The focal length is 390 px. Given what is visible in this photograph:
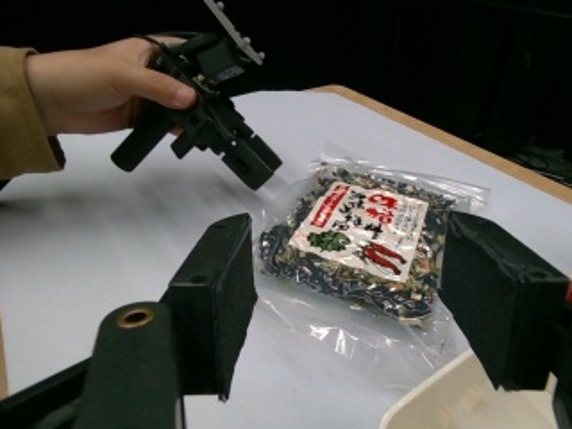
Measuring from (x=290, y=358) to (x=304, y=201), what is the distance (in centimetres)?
16.0

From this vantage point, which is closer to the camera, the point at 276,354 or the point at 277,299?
the point at 276,354

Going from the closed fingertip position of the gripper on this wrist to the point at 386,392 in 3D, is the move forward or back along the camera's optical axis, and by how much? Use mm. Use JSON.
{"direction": "forward", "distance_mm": 124}

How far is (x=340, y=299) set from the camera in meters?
0.284

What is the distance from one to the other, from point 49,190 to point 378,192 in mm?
340

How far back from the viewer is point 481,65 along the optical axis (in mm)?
1428

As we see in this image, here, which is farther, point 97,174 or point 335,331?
point 97,174

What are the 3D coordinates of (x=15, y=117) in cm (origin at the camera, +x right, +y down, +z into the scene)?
(-20.6, -7.5, 31.3)

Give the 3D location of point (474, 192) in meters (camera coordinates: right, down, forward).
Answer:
(0.200, -0.024, 0.397)

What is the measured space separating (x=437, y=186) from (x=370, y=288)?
171 mm

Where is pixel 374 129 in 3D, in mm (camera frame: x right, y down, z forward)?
(128, -123, 553)

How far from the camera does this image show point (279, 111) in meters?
0.602

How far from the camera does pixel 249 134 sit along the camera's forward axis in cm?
39.0

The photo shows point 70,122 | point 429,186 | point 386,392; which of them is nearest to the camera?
point 386,392

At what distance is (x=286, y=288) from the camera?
0.987 ft

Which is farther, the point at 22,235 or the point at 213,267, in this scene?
the point at 22,235

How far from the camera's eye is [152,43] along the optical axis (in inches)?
13.48

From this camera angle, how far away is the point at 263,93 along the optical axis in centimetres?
66.4

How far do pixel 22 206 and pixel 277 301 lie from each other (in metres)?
0.283

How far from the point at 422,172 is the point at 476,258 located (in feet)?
1.297

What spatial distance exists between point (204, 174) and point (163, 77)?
15.3 cm

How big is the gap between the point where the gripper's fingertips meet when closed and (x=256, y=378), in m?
0.170

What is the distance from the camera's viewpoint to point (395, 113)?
651 millimetres

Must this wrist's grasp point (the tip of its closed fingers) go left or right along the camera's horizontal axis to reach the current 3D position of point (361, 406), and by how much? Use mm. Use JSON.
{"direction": "right", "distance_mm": 28}

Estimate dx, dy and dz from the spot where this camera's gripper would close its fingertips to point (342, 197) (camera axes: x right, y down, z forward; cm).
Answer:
(3.8, -2.3, 26.8)

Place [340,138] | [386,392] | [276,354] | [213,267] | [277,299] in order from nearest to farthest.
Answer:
[213,267] → [386,392] → [276,354] → [277,299] → [340,138]

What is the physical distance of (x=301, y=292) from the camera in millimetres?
297
